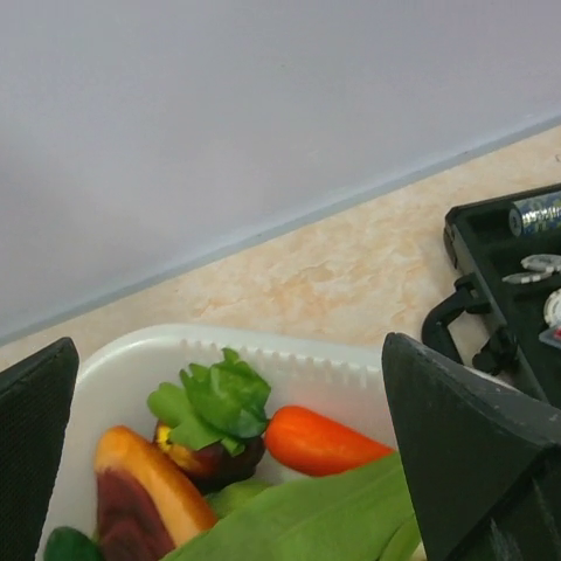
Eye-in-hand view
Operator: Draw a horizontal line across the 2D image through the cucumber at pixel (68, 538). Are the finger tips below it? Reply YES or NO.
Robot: NO
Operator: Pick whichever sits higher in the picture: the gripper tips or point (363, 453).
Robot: the gripper tips
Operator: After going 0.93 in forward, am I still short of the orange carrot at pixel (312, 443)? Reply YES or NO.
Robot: YES
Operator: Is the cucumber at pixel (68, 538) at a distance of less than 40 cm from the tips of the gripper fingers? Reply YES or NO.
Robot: YES
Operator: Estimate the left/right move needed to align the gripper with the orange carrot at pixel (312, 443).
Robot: right 5.5 cm
